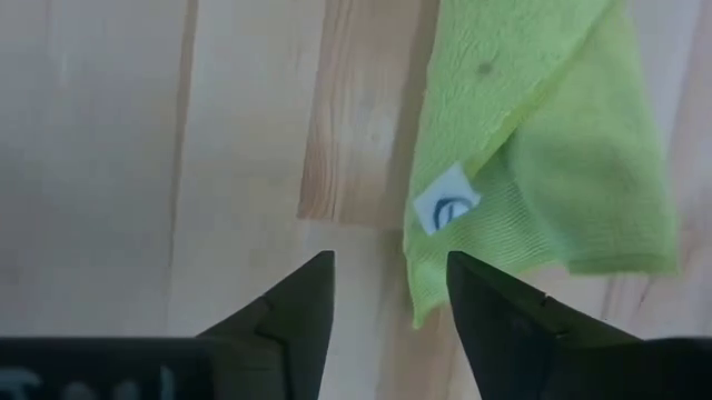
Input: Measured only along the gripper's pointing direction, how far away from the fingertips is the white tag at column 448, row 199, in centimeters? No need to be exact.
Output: 3 cm.
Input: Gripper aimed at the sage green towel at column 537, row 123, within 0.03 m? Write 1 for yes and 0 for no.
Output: 0
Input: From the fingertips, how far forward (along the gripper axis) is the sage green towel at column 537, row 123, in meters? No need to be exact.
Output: 0.05 m.
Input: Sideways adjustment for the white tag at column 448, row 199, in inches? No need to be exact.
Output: Right 1 in.
